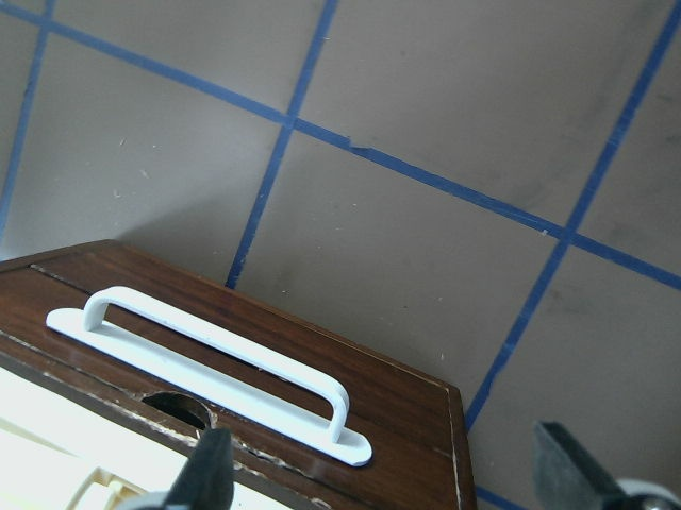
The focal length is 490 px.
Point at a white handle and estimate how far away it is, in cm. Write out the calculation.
Location: (86, 324)
Edge pixels: (86, 305), (344, 421)
Apparent size = √((344 - 86)² + (421 - 305)²) = 283 px
True size ≈ 16.5 cm
Distance = focal length × true size / apparent size = 490 × 16.5 / 283 = 28.6 cm
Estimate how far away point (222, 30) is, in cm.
41.0
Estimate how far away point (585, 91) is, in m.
0.371
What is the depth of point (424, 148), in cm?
39.9
